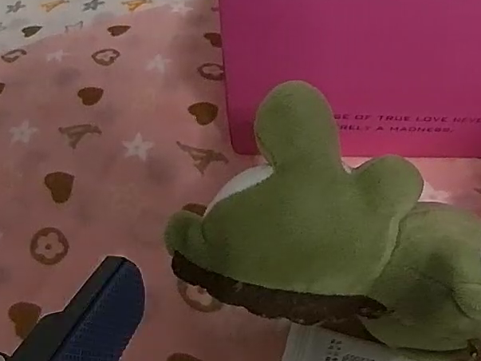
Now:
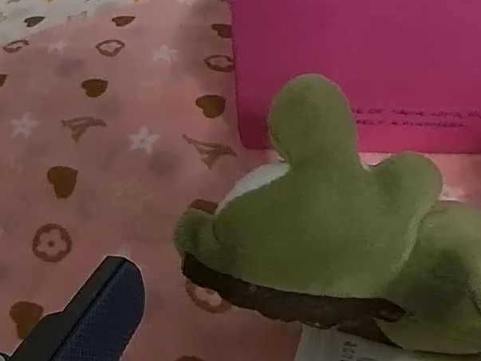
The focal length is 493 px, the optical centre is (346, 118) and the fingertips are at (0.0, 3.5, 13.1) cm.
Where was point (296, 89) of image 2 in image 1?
[279, 95]
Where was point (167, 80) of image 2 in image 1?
[161, 88]
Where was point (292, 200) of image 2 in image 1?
[277, 202]
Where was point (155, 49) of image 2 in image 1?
[149, 59]
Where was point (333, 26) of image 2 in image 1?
[323, 35]
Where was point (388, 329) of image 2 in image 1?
[371, 326]
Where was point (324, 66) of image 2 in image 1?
[311, 74]
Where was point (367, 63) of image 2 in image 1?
[352, 70]
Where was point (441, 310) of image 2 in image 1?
[425, 308]
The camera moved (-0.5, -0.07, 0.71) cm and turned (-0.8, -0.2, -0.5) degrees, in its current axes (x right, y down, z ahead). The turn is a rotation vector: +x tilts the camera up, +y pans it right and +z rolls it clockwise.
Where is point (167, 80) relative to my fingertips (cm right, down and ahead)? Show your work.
Match in image 1: (161, 88)
Lens distortion: small
Corrected for the turn = (161, 88) rotated by (0.8, 0.2, 0.5) degrees = (163, 80)
Parallax in x = 163 - 167 = -4 px, too small to triangulate
Estimated depth ≈ 28.3 cm
Right of the camera ≈ -10.8 cm
Down from the camera ≈ -2.3 cm
Offset = (right, down, depth) - fingertips = (-10.8, -2.3, 28.3) - (0.0, 3.5, 13.1) = (-10.8, -5.8, 15.2) cm
Would closing now pinch that exact spot? no
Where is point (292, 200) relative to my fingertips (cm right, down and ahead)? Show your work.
Match in image 1: (277, 202)
Lens distortion: small
Corrected for the turn = (277, 202) rotated by (0.8, 0.2, 0.5) degrees = (278, 194)
Parallax in x = 278 - 292 = -14 px
Pixels from centre = 278 - 346 = -68 px
Depth = (focal length * move right - pixels from centre * move ahead) / parallax = (493 * (-0.5) - (-68) * 0.71) / (-14) = (-246.5 - (-48.28)) / (-14) = -198.22 / (-14) = 14.2 cm
Right of the camera = (x - centre x) * depth / focal length = (292 - 346) * 14.2 / 493 = -1.6 cm
Down from the camera = (y - centre y) * depth / focal length = (200 - 118) * 14.2 / 493 = 2.4 cm
Offset = (right, down, depth) - fingertips = (-1.6, 2.4, 14.2) - (0.0, 3.5, 13.1) = (-1.6, -1.1, 1.1) cm
Would closing now pinch that exact spot? maybe
